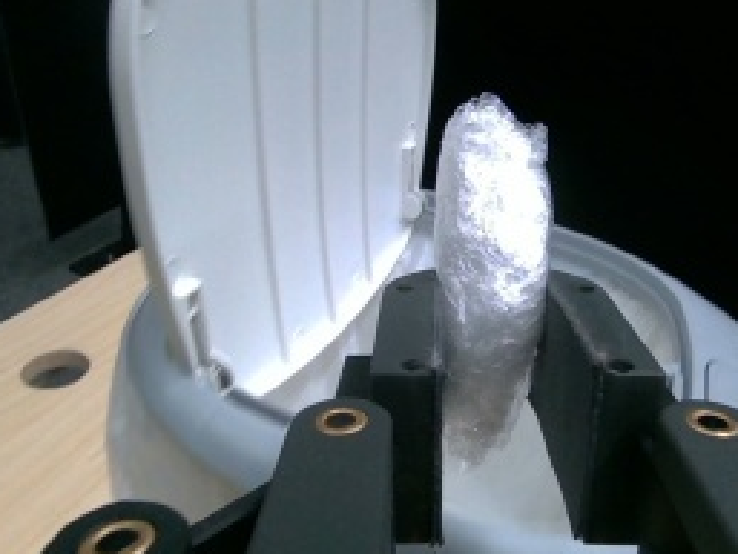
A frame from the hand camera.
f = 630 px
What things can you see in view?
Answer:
A wad of clear crumpled plastic, black gripper fingers, a white and grey bin with a lid, and a light wooden surface with a round hole.
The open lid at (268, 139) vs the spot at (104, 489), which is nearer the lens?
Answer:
open lid at (268, 139)
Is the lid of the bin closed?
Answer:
No, it's open.
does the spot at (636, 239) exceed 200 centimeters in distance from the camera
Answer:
No.
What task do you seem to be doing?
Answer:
Throwing crumpled plastic into a bin.
